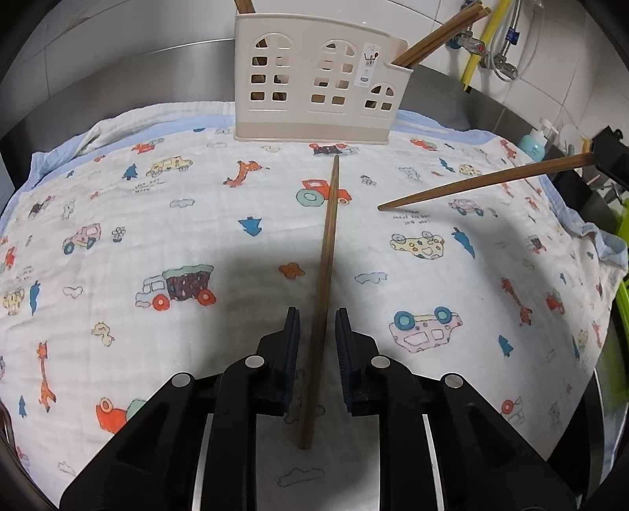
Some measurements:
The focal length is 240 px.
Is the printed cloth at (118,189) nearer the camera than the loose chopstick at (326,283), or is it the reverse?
The loose chopstick
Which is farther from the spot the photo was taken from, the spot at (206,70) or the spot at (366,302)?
The spot at (206,70)
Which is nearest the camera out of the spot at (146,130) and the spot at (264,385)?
The spot at (264,385)
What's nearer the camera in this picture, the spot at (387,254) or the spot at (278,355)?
The spot at (278,355)
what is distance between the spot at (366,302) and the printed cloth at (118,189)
23.9 cm
